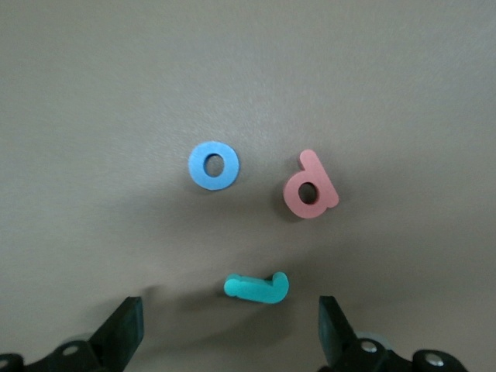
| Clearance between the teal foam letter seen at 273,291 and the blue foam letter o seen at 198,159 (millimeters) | 44 |
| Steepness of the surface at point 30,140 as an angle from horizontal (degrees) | 0 |
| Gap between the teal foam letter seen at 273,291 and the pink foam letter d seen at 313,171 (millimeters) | 31 |
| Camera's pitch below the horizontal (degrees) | 86 |
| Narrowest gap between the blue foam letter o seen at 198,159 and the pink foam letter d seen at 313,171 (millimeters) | 25 |
